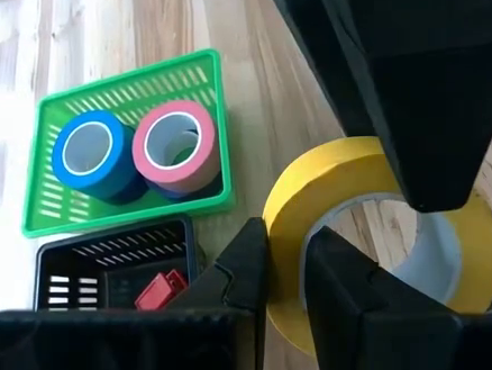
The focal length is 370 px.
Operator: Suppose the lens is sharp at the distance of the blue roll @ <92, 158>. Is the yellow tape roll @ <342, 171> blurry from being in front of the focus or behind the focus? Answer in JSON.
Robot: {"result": "in front of the focus"}
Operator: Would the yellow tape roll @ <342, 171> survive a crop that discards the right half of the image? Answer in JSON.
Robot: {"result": "no"}
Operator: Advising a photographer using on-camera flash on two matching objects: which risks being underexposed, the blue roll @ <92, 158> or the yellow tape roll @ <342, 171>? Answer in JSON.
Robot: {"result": "the blue roll"}
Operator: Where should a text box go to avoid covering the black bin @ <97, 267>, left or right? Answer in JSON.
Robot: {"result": "right"}
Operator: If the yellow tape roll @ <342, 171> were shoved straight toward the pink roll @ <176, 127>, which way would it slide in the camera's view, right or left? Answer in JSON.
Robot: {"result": "left"}
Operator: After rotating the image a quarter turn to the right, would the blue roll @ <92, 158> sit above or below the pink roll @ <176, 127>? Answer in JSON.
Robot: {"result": "above"}
